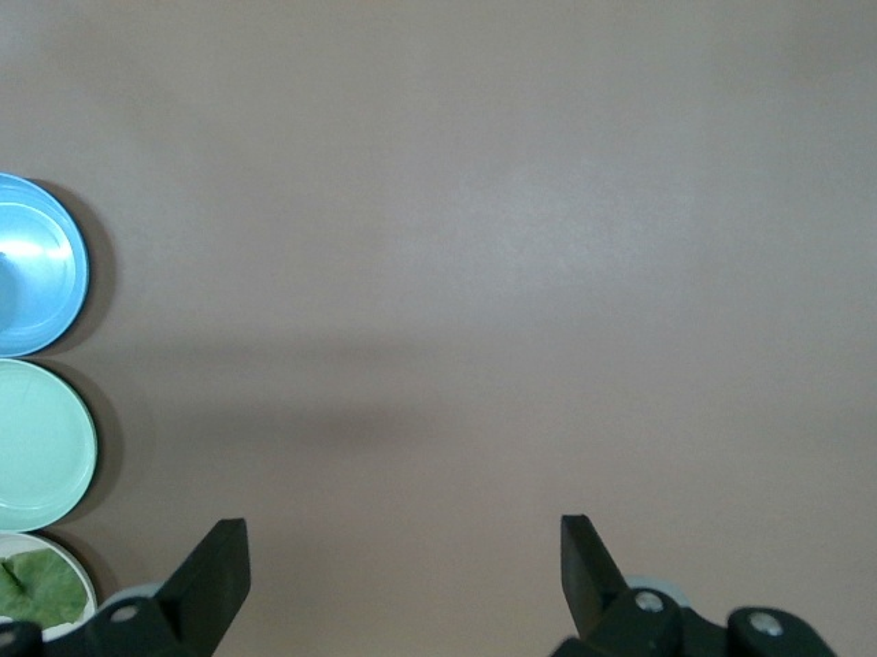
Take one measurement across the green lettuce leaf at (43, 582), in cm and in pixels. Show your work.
Actual size ~ 9.3 cm
Edges: (43, 549), (43, 627)
Size in the image = 627 - 549 = 78 px
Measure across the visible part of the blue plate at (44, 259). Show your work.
Actual size ~ 16.7 cm
Edges: (44, 190), (44, 346)
Size in the image = 346 - 190 = 156 px
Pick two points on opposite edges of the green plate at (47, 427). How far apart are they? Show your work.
Actual size ~ 17.0 cm
Edges: (48, 372), (48, 523)
Size in the image = 523 - 372 = 151 px
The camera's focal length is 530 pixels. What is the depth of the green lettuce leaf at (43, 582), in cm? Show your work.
Depth = focal length * actual size / size in the image = 530 * 9.3 / 78 = 63.2 cm
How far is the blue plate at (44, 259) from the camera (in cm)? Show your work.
Depth = focal length * actual size / size in the image = 530 * 16.7 / 156 = 56.7 cm
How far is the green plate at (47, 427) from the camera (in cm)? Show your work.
Depth = focal length * actual size / size in the image = 530 * 17.0 / 151 = 59.7 cm
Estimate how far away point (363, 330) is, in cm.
58.4
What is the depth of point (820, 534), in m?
0.60
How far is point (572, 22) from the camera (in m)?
0.55
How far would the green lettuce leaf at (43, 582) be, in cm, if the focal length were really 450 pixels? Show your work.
Depth = focal length * actual size / size in the image = 450 * 9.3 / 78 = 53.7 cm
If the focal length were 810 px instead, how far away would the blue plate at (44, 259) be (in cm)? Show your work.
Depth = focal length * actual size / size in the image = 810 * 16.7 / 156 = 86.7 cm
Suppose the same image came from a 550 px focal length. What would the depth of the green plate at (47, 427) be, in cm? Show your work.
Depth = focal length * actual size / size in the image = 550 * 17.0 / 151 = 61.9 cm
